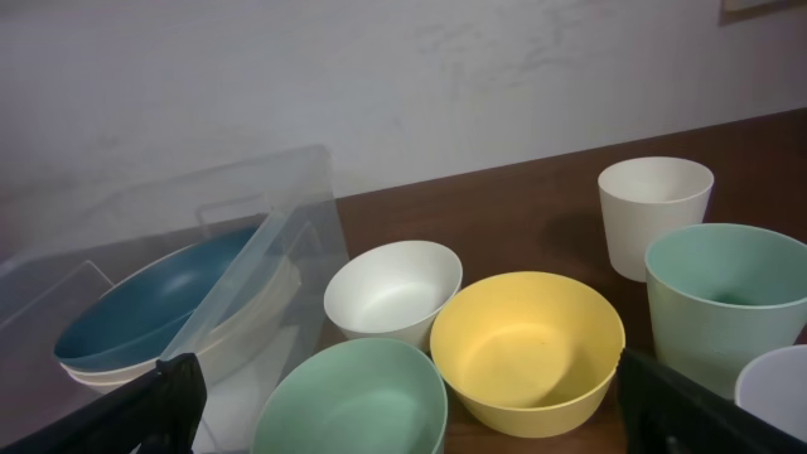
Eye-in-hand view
Q: To set a cup down as far from the container located at column 254, row 325 as possible, which side of the image should it go on, right or left?
Options: left | right
A: right
Q: If you kept only the pixel columns with index below width / 2, would the yellow bowl located at column 527, row 332 still be visible?
Options: no | yes
A: no
